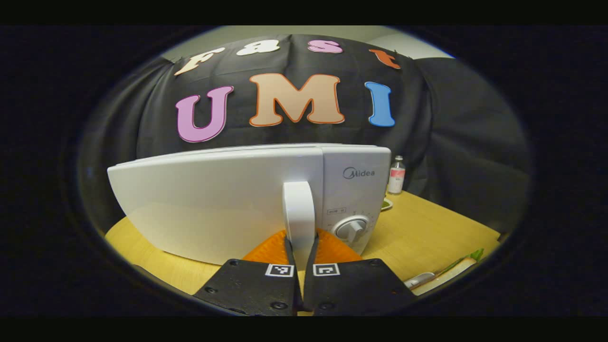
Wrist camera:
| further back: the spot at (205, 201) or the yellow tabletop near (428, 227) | yellow tabletop near (428, 227) |
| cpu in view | no |
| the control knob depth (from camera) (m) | 0.145 |
